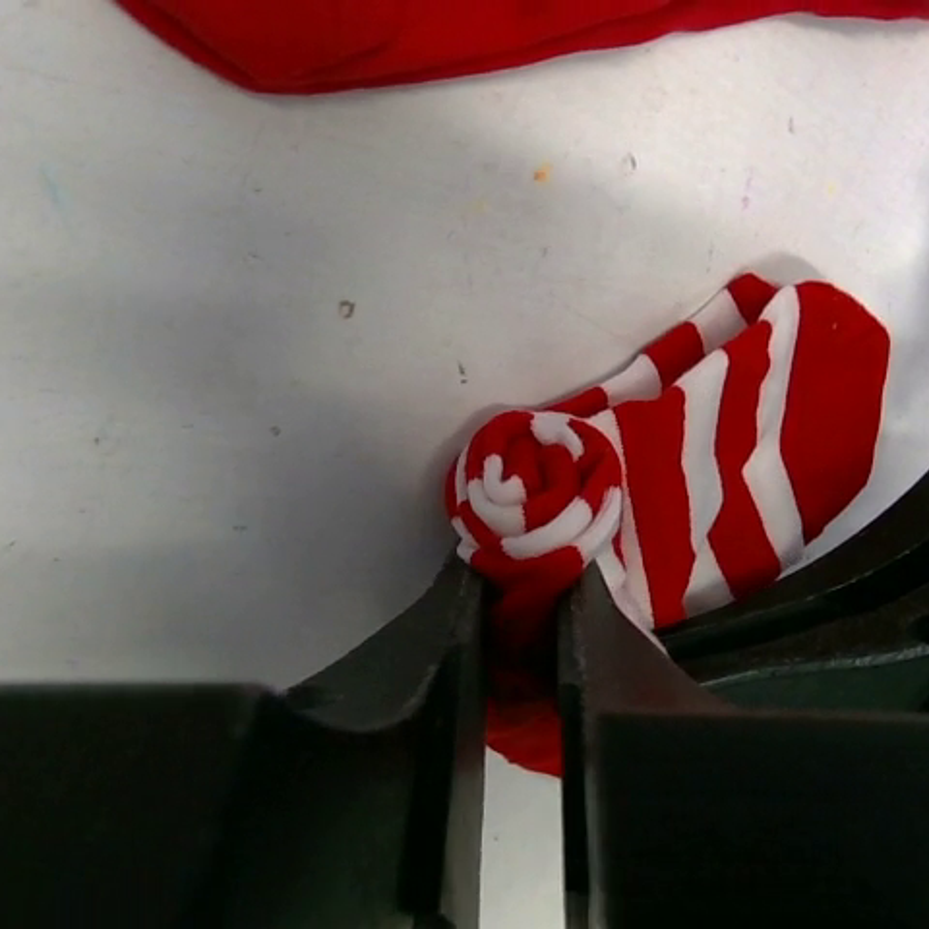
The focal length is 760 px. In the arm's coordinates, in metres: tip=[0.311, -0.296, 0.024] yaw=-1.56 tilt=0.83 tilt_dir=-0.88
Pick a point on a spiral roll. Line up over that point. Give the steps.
Spiral roll: at (537, 494)
Spot straight below the gripper: (491, 533)
Error right in the image ≈ -0.006 m (measured parallel to the ground, though from here the point appears right of the landing spot)
Error up in the image ≈ 0.019 m
Image right, in the arm's axes = (cos(yaw), sin(yaw)) = (cos(-1.56), sin(-1.56)) = (0.011, -1.000)
Image up, in the arm's axes = (-sin(yaw), cos(yaw)) = (1.000, 0.011)
Move = error right * image right + error up * image up = -0.006 * (0.011, -1.000) + 0.019 * (1.000, 0.011) = (0.019, 0.006) m
New position = tip + move = (0.311, -0.296) + (0.019, 0.006) = (0.330, -0.290) m
Distance to move = sqrt(0.019^2 + 0.006^2) = 0.01992 m
Lined up to begin with (within 0.02 m)? 0.01992 < 0.02, so yes
